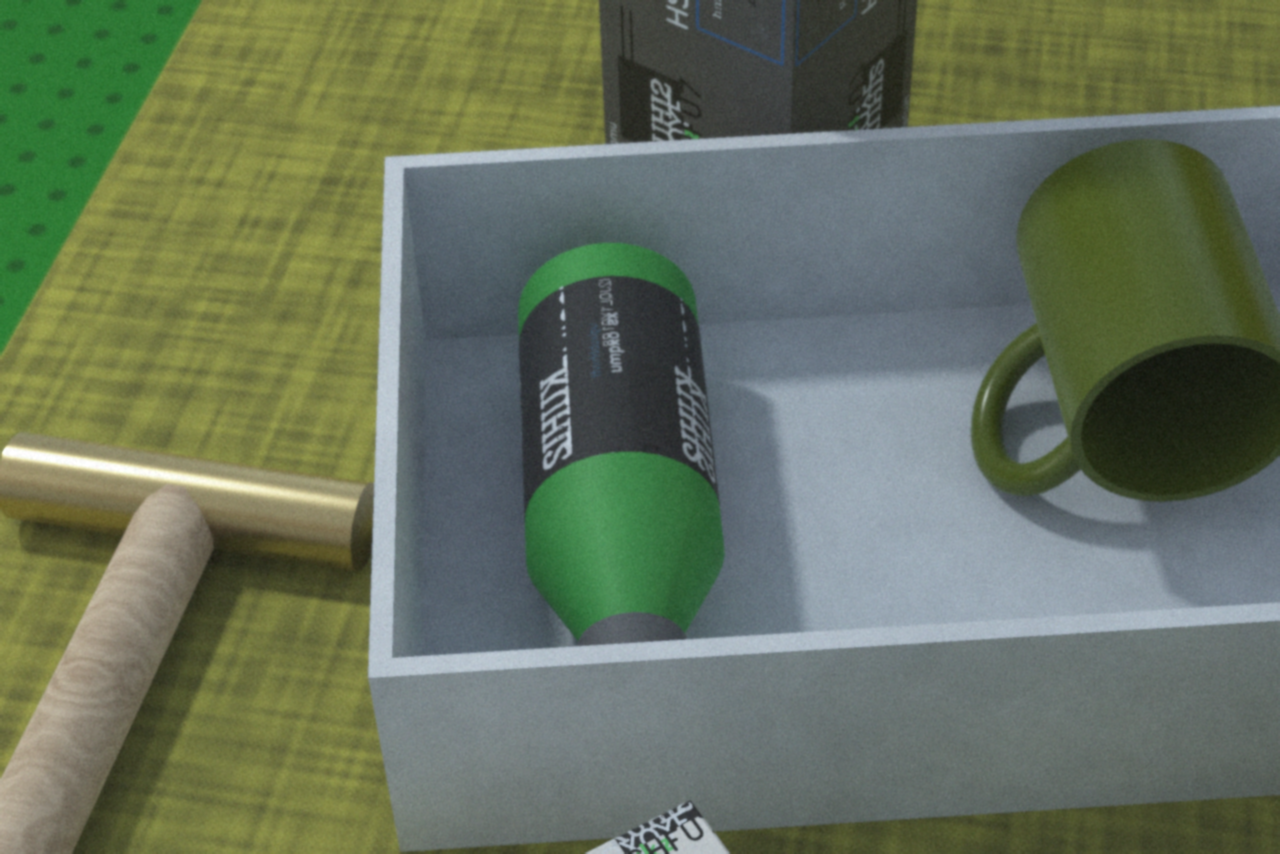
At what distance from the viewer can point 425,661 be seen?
21.06 inches

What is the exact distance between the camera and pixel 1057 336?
628 millimetres

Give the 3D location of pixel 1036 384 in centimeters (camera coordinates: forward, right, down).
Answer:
(69.8, 12.6, -1.3)

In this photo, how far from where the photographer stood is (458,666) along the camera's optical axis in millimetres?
534

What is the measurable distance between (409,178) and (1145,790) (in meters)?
0.281

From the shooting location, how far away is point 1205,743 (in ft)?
1.878

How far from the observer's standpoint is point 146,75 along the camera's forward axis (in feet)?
7.419

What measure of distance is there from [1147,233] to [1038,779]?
0.517 ft

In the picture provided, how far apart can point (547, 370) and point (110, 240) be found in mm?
205

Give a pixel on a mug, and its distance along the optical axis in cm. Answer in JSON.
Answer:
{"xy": [1124, 299], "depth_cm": 60.8}

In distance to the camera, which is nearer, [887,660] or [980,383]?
[887,660]

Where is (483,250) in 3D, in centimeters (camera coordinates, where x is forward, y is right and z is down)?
(69.3, -4.9, -5.6)

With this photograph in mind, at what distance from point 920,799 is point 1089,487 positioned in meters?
0.132

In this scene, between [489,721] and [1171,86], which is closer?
[489,721]

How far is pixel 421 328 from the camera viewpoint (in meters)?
0.703

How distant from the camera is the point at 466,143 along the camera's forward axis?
79.5 centimetres

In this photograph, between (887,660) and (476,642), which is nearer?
(887,660)

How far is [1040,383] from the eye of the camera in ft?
2.291
